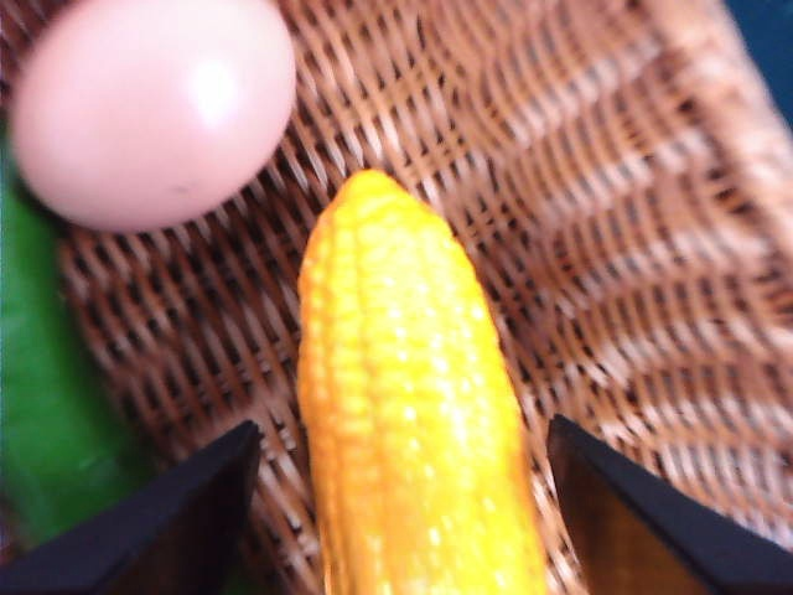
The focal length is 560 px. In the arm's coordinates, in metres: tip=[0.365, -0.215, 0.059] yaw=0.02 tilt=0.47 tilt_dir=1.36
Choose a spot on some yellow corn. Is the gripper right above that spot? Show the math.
Yellow corn: pixel (409, 410)
Spot straight below the gripper: (410, 433)
Gap right in the picture: about -0.002 m
Gap up in the picture: about 0.007 m
Picture right, in the arm's axes = (cos(yaw), sin(yaw)) = (cos(0.02), sin(0.02)) = (1.000, 0.020)
Picture up, in the arm's axes = (-sin(yaw), cos(yaw)) = (-0.020, 1.000)
Move = gap right * picture right + gap up * picture up = -0.002 * (1.000, 0.020) + 0.007 * (-0.020, 1.000) = (-0.002, 0.007) m
Goal = tip + move = (0.365, -0.215) + (-0.002, 0.007) = (0.363, -0.208) m
Length of the move = sqrt((-0.002)^2 + 0.007^2) = 0.007 m
Lined up (within 0.02 m)? 0.007 < 0.02, so yes
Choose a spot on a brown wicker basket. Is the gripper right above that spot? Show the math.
Brown wicker basket: pixel (620, 223)
Spot straight below the gripper: (410, 433)
Gap right in the picture: about 0.050 m
Gap up in the picture: about 0.048 m
Picture right, in the arm's axes = (cos(yaw), sin(yaw)) = (cos(0.02), sin(0.02)) = (1.000, 0.020)
Picture up, in the arm's axes = (-sin(yaw), cos(yaw)) = (-0.020, 1.000)
Move = gap right * picture right + gap up * picture up = 0.050 * (1.000, 0.020) + 0.048 * (-0.020, 1.000) = (0.049, 0.049) m
Goal = tip + move = (0.365, -0.215) + (0.049, 0.049) = (0.414, -0.166) m
Length of the move = sqrt(0.049^2 + 0.049^2) = 0.069 m
Lined up (within 0.02 m)? 0.069 >= 0.02, so no
